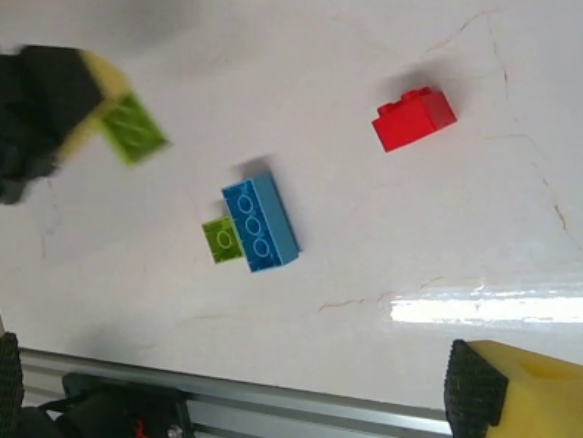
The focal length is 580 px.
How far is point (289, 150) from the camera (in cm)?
40.0
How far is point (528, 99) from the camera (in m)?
0.29
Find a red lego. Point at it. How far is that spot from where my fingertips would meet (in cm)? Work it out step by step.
Where the fingertips would meet: pixel (234, 364), depth: about 9.4 cm
Red lego: pixel (422, 113), depth: about 30.2 cm
Forward = object depth - fingertip depth = 30.2 - 9.4 = 20.8 cm
Right of the fingertips: about 10.0 cm
Down from the fingertips: about -5.6 cm
Straight-line distance = sqrt(forward^2 + right^2 + down^2) = sqrt(20.8^2 + 10.0^2 + (-5.6)^2) = 23.7 cm
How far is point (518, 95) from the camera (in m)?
0.30
